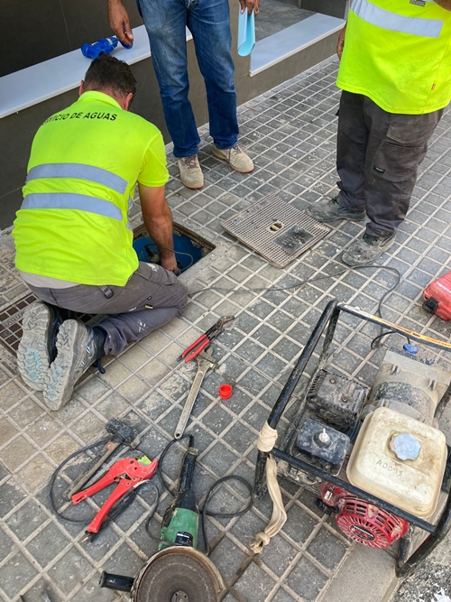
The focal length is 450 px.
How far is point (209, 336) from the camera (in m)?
2.699
